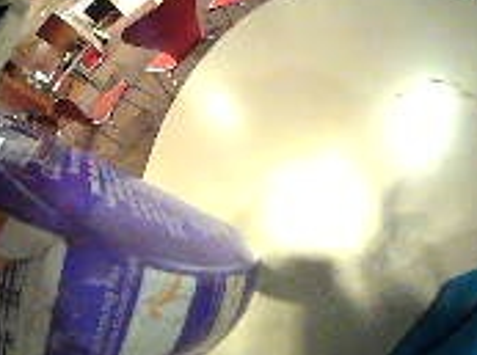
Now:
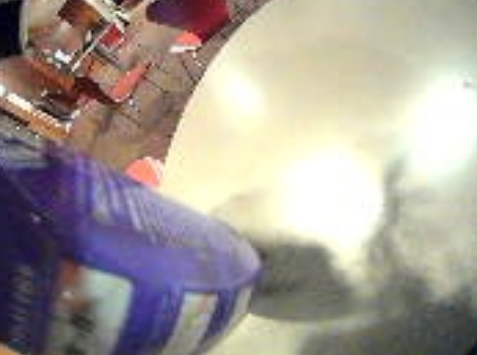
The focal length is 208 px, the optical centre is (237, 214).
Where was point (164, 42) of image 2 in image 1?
[140, 63]
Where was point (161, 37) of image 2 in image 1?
[138, 58]
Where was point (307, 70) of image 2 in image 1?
[260, 100]
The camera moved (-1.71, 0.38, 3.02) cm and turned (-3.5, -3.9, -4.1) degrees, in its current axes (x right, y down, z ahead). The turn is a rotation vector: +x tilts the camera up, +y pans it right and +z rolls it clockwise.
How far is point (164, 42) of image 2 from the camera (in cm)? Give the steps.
Match in image 1: (140, 63)
Lens distortion: too large to triangulate
Depth by eye ≈ 224.9 cm
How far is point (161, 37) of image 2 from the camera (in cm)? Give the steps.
Match in image 1: (138, 58)
Lens distortion: too large to triangulate
Depth by eye ≈ 233.2 cm
